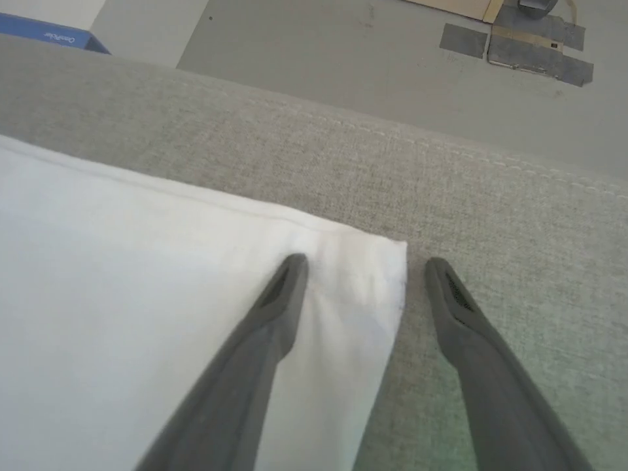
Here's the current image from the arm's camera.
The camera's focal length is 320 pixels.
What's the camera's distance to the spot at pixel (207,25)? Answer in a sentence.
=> Seen from the camera, the spot at pixel (207,25) lies at a depth of 578 mm.
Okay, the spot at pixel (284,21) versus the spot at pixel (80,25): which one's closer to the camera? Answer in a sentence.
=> Looking at the spot at pixel (284,21) and the spot at pixel (80,25), the camera sits closer to the spot at pixel (80,25).
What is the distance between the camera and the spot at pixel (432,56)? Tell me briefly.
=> The spot at pixel (432,56) sits 513 mm from the camera.
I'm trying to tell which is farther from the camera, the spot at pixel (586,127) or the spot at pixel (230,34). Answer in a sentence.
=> Ranking the spot at pixel (586,127) and the spot at pixel (230,34) by depth, the farther comes out as the spot at pixel (230,34).
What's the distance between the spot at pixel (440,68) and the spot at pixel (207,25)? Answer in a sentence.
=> The vector from the spot at pixel (440,68) to the spot at pixel (207,25) has a length of 410 mm.
